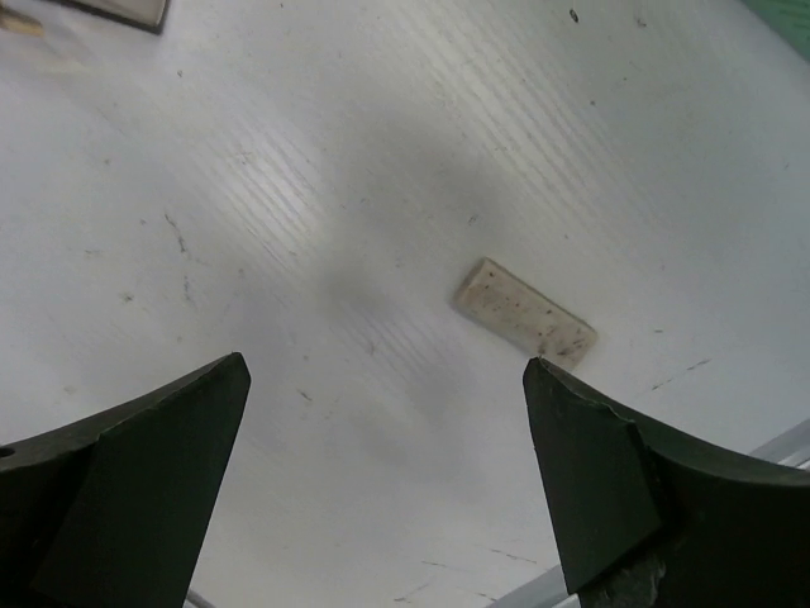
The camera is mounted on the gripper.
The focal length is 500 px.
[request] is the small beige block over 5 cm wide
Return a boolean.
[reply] false
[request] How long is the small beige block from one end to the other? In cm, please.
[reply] 5.6
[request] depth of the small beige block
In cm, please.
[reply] 18.7
